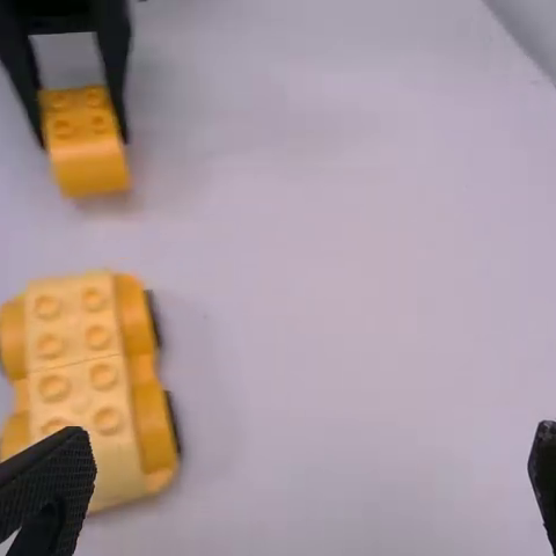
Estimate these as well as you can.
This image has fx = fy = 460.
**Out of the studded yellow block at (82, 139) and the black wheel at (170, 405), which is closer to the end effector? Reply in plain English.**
Looks like the black wheel.

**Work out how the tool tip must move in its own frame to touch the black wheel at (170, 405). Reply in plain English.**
Measured from the fingertips in the gripper's frame, the black wheel at (170, 405) lies 0.058 m left, 0.056 m down and 0.078 m forward.

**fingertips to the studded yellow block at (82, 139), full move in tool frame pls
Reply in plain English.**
You'd move 0.109 m left, 0.040 m up and 0.154 m forward.

